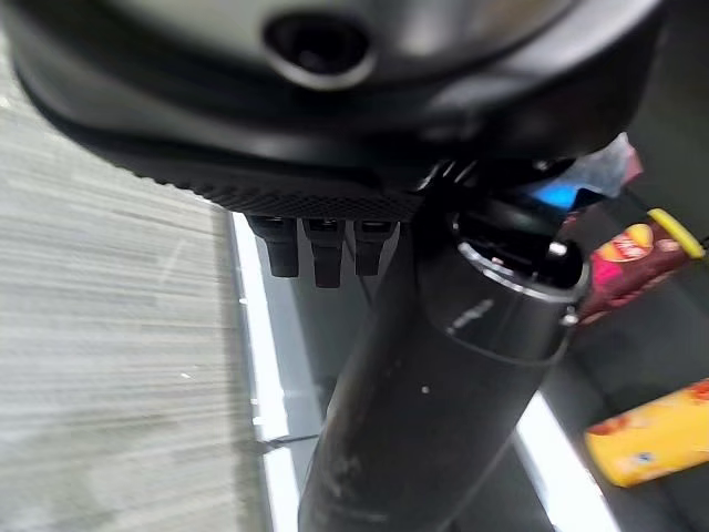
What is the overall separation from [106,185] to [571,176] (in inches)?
40.46

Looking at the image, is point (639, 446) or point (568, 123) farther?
point (639, 446)

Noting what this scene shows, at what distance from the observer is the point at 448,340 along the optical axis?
2.44 inches

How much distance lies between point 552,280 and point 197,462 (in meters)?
0.697

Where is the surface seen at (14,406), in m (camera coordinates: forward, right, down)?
(0.482, -0.525, 0.189)

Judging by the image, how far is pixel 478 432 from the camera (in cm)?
6.8

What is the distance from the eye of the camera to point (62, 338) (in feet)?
1.876

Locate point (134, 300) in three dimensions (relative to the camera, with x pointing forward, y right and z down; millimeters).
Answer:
(686, -485, 47)

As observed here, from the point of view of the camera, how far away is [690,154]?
46.4cm

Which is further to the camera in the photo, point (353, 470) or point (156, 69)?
point (353, 470)

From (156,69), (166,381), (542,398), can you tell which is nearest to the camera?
(156,69)

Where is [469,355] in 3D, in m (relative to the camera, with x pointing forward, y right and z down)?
(0.061, 0.018, 0.014)

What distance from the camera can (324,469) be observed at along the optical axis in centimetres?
8.8

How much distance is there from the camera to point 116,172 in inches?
33.44

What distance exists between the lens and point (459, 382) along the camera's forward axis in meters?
0.064

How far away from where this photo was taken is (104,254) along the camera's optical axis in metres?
0.705

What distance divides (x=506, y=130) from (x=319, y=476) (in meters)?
0.092

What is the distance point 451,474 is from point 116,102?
89 millimetres

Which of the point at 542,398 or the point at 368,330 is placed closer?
the point at 368,330

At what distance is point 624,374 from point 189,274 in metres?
0.874

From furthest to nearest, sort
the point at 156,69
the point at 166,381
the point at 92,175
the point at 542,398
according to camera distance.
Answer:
the point at 92,175 → the point at 166,381 → the point at 542,398 → the point at 156,69

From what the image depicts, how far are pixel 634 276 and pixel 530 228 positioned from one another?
0.387 meters

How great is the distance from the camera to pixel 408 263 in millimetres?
69
